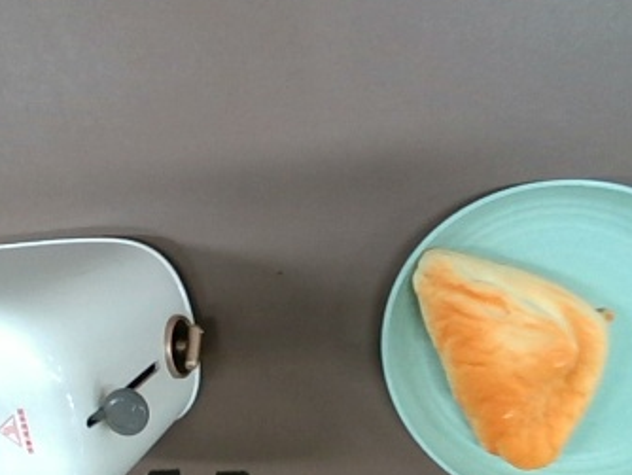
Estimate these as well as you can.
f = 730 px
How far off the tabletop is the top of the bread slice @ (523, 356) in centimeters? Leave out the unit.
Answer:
4.7
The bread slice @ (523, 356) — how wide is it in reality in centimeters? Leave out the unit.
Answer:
10.2
